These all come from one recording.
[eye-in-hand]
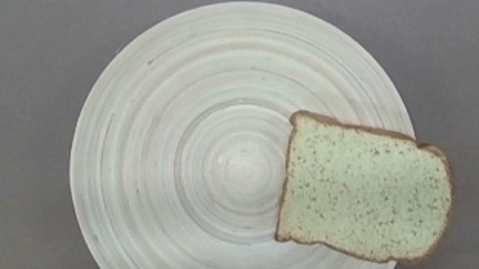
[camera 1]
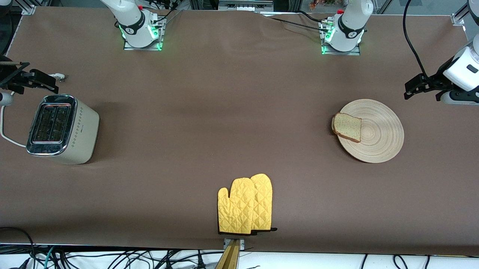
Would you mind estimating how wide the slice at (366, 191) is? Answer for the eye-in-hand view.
~14 centimeters
